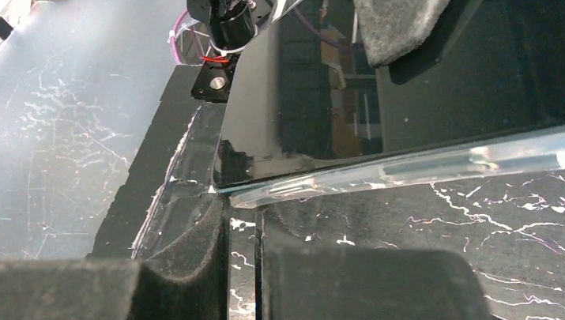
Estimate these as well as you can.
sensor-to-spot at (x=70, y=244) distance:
36.0 cm
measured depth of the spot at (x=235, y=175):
11.6 cm
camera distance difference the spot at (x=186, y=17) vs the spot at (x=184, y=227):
16.9 cm
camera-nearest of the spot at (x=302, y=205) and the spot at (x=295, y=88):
The spot at (x=295, y=88)
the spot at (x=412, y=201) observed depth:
32.8 cm
